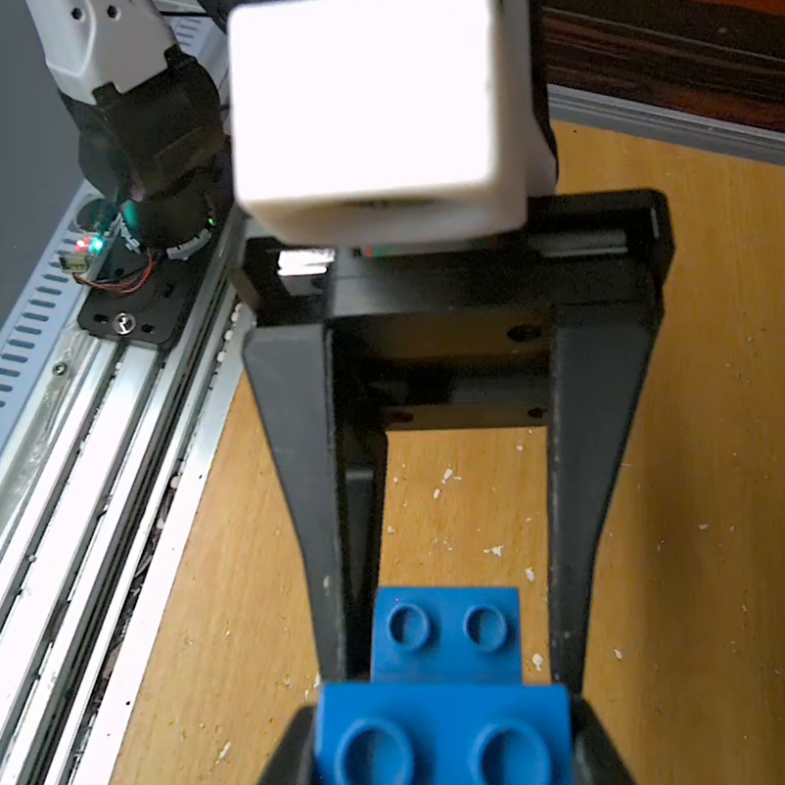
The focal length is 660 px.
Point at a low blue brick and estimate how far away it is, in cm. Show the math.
Position in the image: (445, 631)
Edge pixels: (373, 635), (519, 635)
Span in pixels = 519 − 373 = 146 px
Real span ≈ 2.2 cm
Depth = focal length × real span / span in pixels = 660 × 2.2 / 146 = 9.9 cm
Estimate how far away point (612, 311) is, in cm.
13.4
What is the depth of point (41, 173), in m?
0.542
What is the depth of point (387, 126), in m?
0.069
